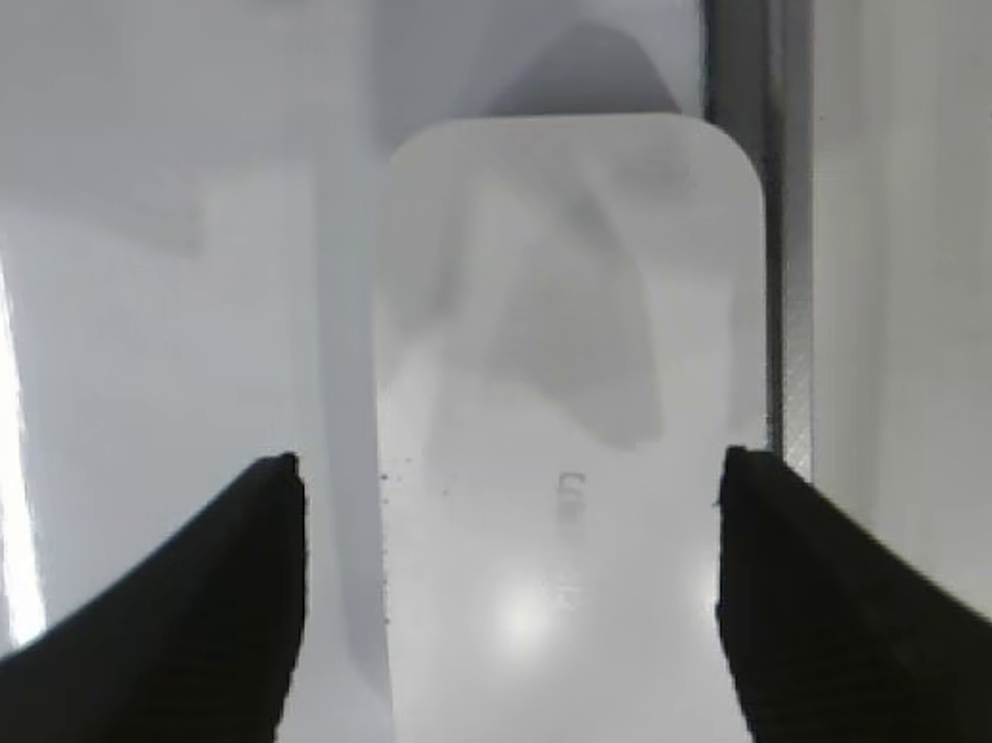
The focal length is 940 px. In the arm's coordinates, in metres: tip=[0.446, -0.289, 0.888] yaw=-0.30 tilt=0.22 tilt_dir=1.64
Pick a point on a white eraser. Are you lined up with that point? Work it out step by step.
White eraser: pixel (569, 447)
Going straight down, the gripper lands at: (518, 443)
Gap right in the picture ~ 0.008 m
Gap up in the picture ~ -0.001 m
Picture right, in the arm's axes = (cos(yaw), sin(yaw)) = (cos(-0.30), sin(-0.30)) = (0.955, -0.296)
Picture up, in the arm's axes = (-sin(yaw), cos(yaw)) = (0.296, 0.955)
Move = gap right * picture right + gap up * picture up = 0.008 * (0.955, -0.296) + (-0.001) * (0.296, 0.955) = (0.007, -0.003) m
New position = tip + move = (0.446, -0.289) + (0.007, -0.003) = (0.453, -0.292) m
Length of the move = sqrt(0.007**2 + (-0.003)**2) = 0.008 m
Lined up (within 0.02 m)? 0.008 < 0.02, so yes
